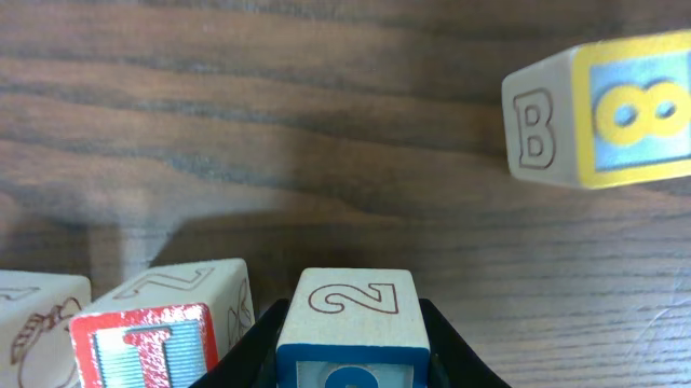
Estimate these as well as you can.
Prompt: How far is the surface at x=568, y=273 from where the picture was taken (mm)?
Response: Roughly 107 mm.

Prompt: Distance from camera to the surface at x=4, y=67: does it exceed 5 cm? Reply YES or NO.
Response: YES.

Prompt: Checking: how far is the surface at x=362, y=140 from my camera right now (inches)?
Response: 3.9 in, roughly.

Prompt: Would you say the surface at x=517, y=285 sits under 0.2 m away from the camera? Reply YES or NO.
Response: YES.

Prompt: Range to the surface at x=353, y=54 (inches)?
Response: Roughly 3.8 in.

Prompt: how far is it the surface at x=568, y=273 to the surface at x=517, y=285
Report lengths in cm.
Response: About 1.6 cm, straight-line.

